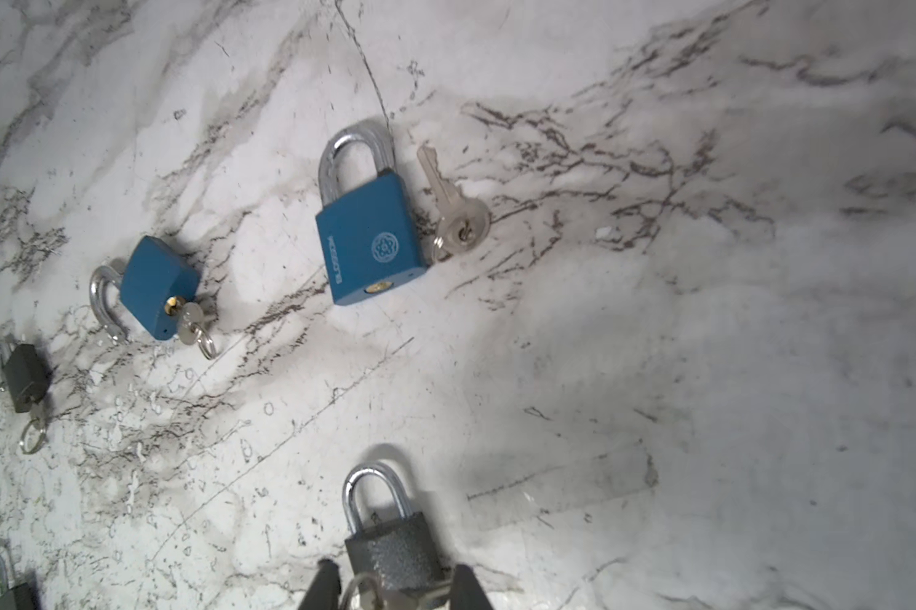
> If a loop walks image rows from top to bottom, which of the small black padlock at (393, 549) or the key at (462, 226) does it hit first?
The key.
> Using screen coordinates where y increases downward, is the dy needed to move a cursor from the blue padlock at (364, 219) to the small black padlock at (393, 549) positive or negative?
Positive.
